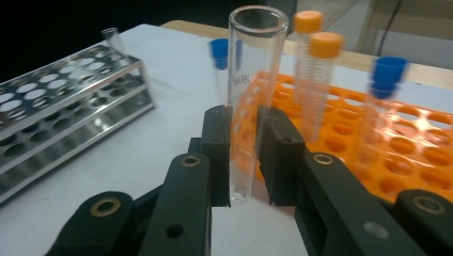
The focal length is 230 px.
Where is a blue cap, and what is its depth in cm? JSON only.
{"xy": [219, 44], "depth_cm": 16.7}
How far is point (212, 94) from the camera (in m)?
0.342
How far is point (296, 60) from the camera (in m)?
0.206
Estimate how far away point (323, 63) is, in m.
0.153
